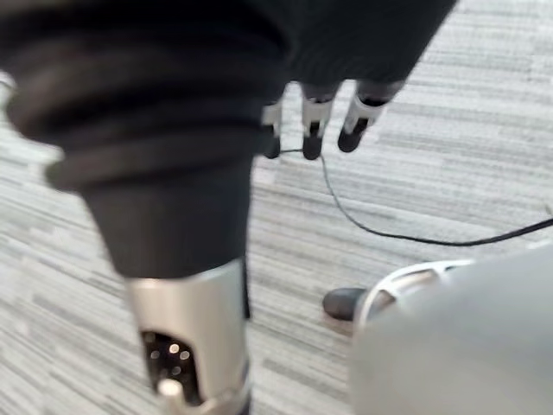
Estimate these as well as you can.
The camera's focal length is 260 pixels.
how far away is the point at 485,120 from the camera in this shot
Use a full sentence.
From the viewpoint of this photo, the point at 485,120 is 492 mm away.
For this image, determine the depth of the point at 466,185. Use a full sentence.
The range from the camera to the point at 466,185 is 486 mm.
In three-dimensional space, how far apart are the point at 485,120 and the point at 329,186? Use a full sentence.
The estimated distance from the point at 329,186 to the point at 485,120 is 310 mm.
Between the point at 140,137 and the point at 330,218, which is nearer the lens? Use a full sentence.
Of the point at 330,218 and the point at 140,137, nearest the camera position is the point at 140,137.
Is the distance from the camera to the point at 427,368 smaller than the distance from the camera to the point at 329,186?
yes
